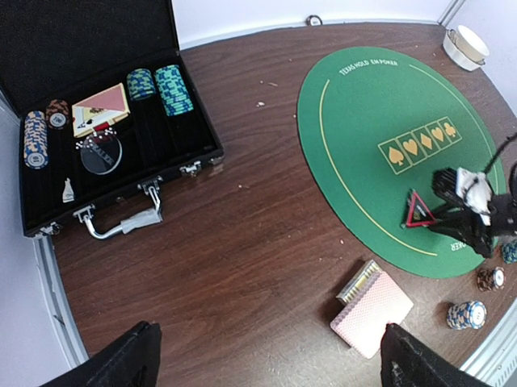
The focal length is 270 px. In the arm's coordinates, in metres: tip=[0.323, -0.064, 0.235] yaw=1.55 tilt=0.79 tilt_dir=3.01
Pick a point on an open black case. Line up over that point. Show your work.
Open black case: at (49, 217)
Spot straight below the gripper: (245, 313)
Error right in the picture ≈ -0.258 m
Error up in the picture ≈ 0.092 m
Picture right, in the arm's axes = (cos(yaw), sin(yaw)) = (cos(1.55), sin(1.55)) = (0.021, 1.000)
Picture up, in the arm's axes = (-sin(yaw), cos(yaw)) = (-1.000, 0.021)
Move = error right × picture right + error up × picture up = -0.258 × (0.021, 1.000) + 0.092 × (-1.000, 0.021) = (-0.097, -0.256) m
Goal = tip + move = (0.323, -0.064) + (-0.097, -0.256) = (0.226, -0.320) m
Distance to move = √((-0.097)² + (-0.256)²) = 0.274 m
Lined up before moving (within 0.02 m)? 0.274 ≥ 0.02, so no
